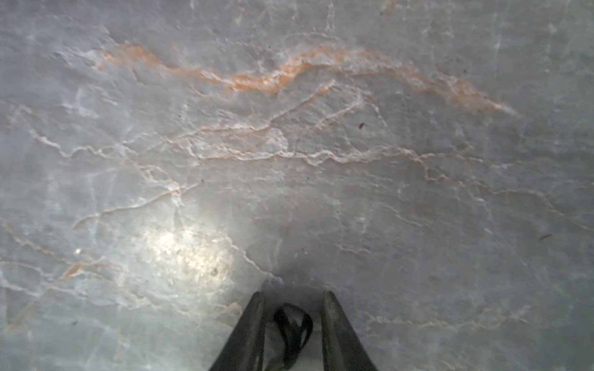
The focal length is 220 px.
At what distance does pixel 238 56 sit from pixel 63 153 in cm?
8.2

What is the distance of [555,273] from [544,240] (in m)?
0.015

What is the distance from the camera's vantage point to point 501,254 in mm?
101

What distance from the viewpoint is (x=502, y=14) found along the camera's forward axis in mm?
94

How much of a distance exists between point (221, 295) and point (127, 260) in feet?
0.138

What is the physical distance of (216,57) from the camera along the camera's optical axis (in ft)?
0.297

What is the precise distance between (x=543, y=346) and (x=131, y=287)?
0.598ft

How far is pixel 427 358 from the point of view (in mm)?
103

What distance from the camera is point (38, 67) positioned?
3.48 inches

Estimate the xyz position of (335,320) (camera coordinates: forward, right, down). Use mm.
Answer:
(79, 13, 43)

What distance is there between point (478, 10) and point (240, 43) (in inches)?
3.97

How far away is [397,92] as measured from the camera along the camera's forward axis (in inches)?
3.71

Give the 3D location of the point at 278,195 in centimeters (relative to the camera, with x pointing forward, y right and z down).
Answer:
(9.6, -0.8, 0.4)

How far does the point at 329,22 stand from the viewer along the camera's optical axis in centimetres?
9.1

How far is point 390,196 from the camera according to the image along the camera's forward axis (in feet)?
0.320

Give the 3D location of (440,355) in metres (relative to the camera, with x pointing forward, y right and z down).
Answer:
(0.104, 0.063, 0.070)

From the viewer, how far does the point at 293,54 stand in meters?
0.092

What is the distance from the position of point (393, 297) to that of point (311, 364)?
4.5cm
